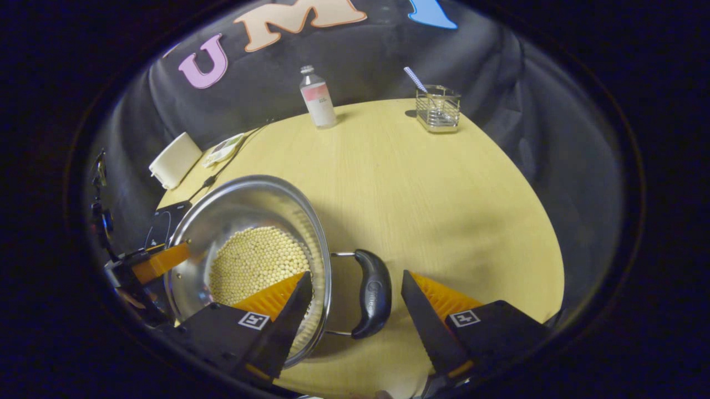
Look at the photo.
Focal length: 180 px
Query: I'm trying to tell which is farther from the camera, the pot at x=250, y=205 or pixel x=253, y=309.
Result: The pot at x=250, y=205.
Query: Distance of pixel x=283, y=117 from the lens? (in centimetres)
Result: 52.2 cm.
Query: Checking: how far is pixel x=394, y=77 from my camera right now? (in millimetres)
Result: 388 mm.
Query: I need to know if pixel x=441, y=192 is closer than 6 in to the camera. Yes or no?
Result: No.
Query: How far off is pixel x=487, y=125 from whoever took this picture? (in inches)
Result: 18.8 in.
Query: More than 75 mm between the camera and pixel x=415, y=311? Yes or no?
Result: Yes.
